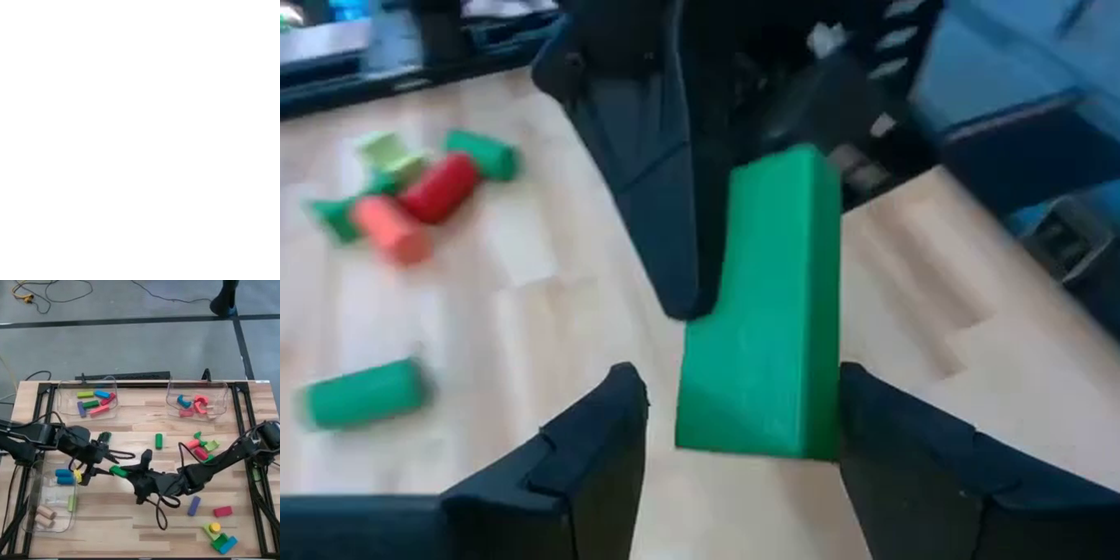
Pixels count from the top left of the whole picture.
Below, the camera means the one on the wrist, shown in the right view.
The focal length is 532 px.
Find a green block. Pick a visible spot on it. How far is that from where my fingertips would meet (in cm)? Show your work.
Where the fingertips would meet: at (737, 392), depth ≈ 11.0 cm
Green block: at (765, 303), depth ≈ 10.2 cm
Forward = object depth - fingertip depth = 10.2 - 11.0 = -0.8 cm
Right of the fingertips ≈ 0.5 cm
Down from the fingertips ≈ -1.8 cm
Total distance = √(forward² + right² + down²) = √((-0.8)² + 0.5² + (-1.8)²) = 2.0 cm
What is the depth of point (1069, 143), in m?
1.647
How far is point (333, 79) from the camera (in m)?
0.528
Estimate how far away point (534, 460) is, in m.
0.066
